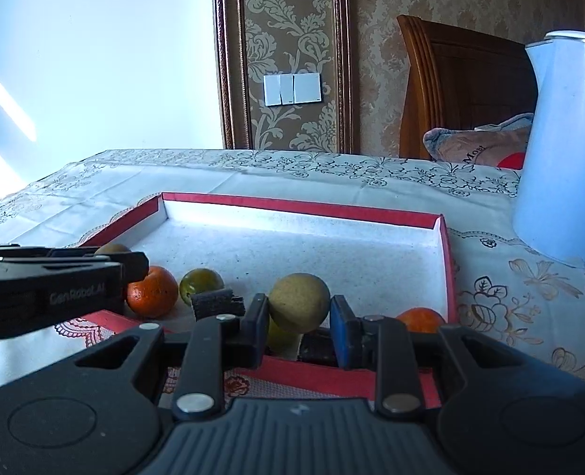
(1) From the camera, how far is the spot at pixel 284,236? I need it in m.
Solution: Maybe 0.360 metres.
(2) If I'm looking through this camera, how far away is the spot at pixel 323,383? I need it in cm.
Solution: Estimated at 18.3 centimetres.
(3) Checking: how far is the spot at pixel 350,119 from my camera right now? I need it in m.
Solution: Maybe 1.081 metres.
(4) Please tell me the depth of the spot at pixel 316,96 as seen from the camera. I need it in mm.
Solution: Close to 997 millimetres.
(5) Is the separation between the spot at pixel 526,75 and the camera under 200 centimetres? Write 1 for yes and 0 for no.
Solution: 1
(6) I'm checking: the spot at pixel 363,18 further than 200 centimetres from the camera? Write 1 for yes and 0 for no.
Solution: 0
